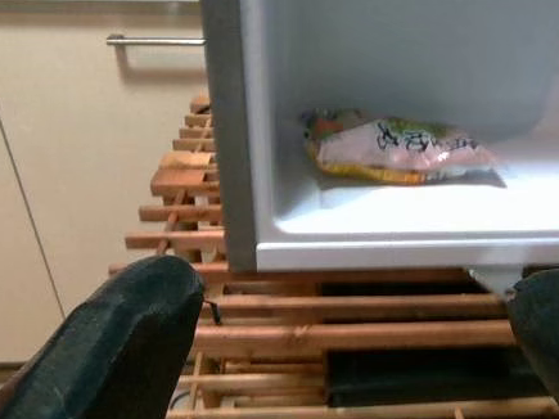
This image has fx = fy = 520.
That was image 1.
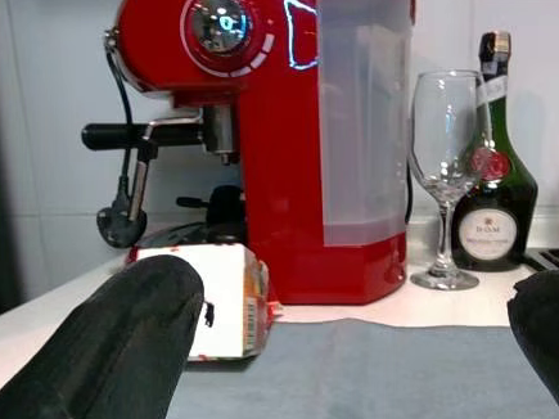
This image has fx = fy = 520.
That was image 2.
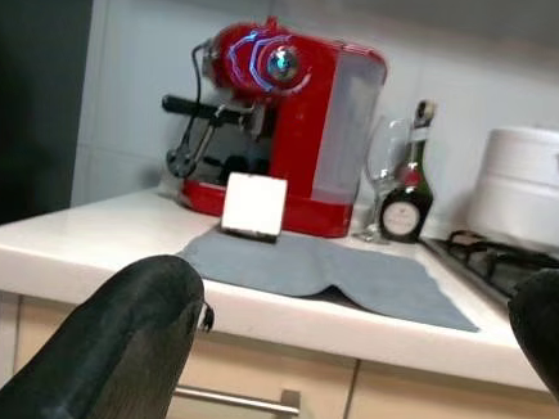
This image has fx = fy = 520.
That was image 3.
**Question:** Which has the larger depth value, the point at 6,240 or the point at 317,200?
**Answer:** the point at 317,200

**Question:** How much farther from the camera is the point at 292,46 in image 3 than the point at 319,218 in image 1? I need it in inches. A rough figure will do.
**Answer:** 13 inches

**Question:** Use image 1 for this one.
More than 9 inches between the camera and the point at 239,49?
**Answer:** yes

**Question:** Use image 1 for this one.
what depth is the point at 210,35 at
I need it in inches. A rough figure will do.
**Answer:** around 12 inches

